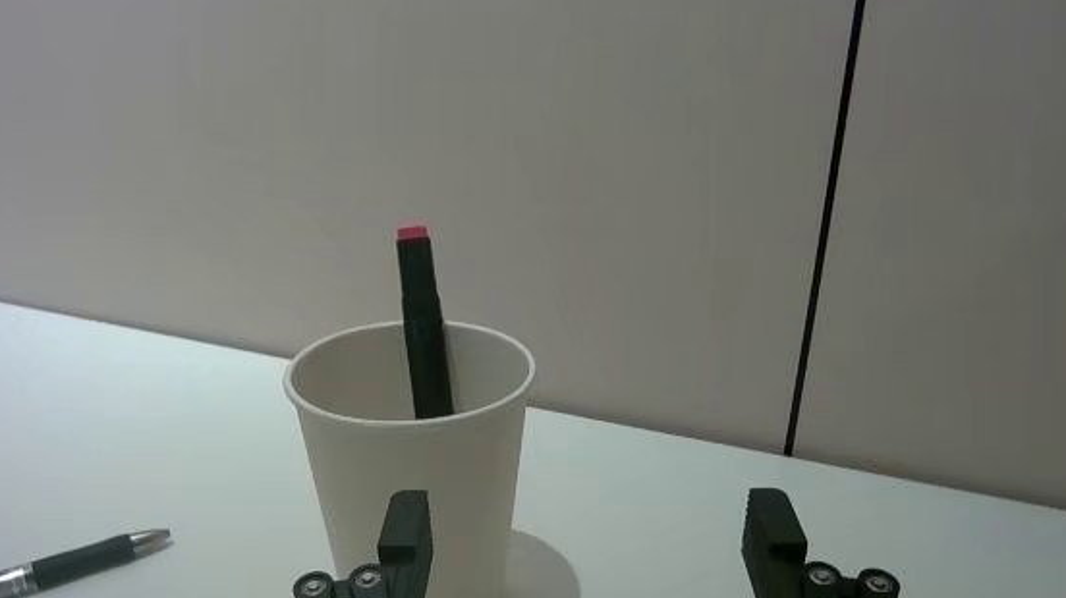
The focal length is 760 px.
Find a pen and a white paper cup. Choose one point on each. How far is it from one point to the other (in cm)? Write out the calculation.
Pen: pixel (55, 571), depth: about 32.6 cm
White paper cup: pixel (371, 452), depth: about 24.1 cm
Gap in the image plane: about 16.9 cm
Depth gap = 32.6 - 24.1 = 8.5 cm
Distance = sqrt(gap in the image plane^2 + depth gap^2) = sqrt(16.9^2 + 8.5^2) = 18.9 cm
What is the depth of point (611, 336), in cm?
45.8
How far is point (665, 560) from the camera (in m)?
0.354
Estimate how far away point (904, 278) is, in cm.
38.7
